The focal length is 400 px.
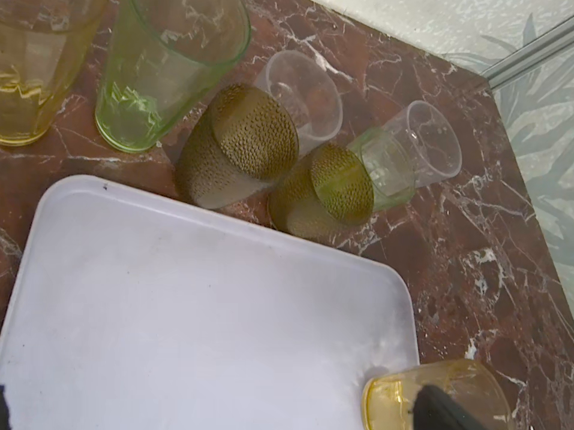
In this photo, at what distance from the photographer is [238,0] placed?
0.856 feet

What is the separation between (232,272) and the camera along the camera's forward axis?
0.356 m

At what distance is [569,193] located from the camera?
784 mm

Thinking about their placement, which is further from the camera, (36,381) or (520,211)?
(520,211)

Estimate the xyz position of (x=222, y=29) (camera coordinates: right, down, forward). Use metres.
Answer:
(-0.045, -0.121, 0.267)

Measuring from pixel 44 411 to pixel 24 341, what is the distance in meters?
0.042

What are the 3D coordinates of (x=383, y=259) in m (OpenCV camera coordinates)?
(0.103, 0.045, 0.491)

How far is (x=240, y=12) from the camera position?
0.855ft

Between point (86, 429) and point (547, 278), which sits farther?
point (547, 278)

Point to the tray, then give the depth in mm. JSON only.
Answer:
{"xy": [188, 321], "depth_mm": 318}

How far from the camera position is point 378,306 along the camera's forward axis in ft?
1.497

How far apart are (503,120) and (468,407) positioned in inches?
25.26

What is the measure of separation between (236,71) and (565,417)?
0.583 metres

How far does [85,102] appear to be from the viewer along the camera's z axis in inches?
12.41

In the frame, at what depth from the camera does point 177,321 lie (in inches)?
12.28

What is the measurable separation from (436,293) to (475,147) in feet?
0.970

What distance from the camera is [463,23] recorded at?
2.403ft

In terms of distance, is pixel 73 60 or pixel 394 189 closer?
pixel 73 60
